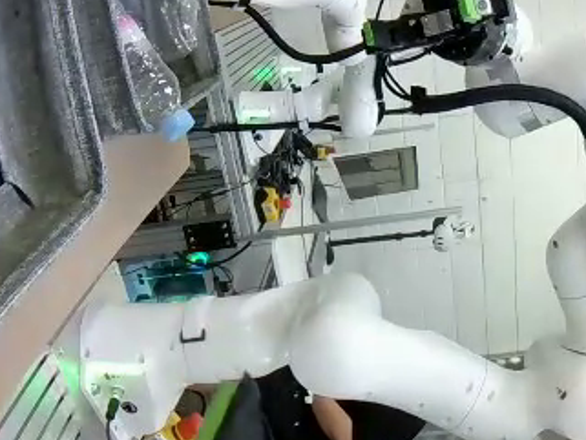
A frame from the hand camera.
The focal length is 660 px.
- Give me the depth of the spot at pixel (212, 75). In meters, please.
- Maybe 0.842 meters.
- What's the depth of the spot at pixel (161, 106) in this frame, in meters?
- That's 0.608 meters.
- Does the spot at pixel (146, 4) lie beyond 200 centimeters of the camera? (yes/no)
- no
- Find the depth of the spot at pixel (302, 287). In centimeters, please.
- About 86.4 centimeters from the camera.
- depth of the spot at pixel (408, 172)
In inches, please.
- Close to 111.4 inches.
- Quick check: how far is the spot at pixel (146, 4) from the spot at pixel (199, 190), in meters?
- Around 1.531 meters, point to point.
